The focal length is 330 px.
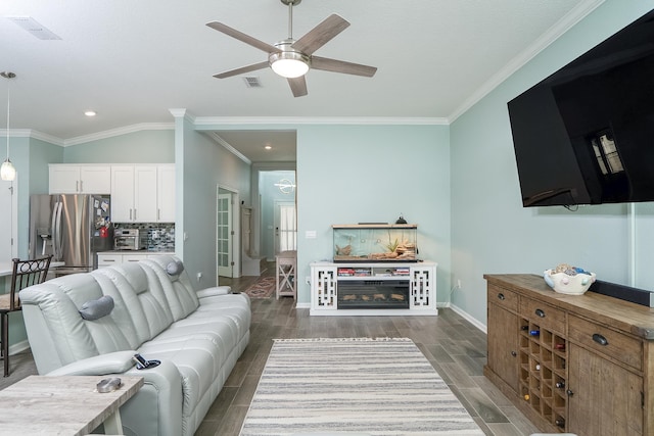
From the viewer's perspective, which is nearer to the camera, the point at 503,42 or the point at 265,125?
the point at 503,42

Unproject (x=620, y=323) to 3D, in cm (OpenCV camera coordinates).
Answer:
(132, 47, 148)

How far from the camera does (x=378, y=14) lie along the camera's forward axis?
8.09 feet

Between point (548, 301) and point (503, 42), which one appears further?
point (503, 42)

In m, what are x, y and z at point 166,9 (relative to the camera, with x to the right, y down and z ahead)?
(-1.17, -1.51, 2.38)

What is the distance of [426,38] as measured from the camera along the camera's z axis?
2.78m

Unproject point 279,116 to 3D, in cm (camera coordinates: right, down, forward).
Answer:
(-71, -152, 492)

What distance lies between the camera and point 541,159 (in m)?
2.46

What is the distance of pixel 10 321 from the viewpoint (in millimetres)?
3264

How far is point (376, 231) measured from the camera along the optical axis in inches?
193

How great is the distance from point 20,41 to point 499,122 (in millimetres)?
4511

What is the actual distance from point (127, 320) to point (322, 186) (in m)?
3.27

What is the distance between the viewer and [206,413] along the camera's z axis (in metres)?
2.27

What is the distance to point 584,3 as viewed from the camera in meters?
2.36

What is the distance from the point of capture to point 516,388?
2348 mm

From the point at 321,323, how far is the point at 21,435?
11.0 feet

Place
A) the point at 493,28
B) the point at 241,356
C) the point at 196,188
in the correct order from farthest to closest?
1. the point at 196,188
2. the point at 241,356
3. the point at 493,28

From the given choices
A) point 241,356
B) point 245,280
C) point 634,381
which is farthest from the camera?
point 245,280

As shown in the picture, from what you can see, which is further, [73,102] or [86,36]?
[73,102]

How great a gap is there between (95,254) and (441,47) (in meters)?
5.20

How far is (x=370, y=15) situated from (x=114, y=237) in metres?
4.97

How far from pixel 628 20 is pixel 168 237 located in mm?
5857

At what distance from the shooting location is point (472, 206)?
13.9 ft
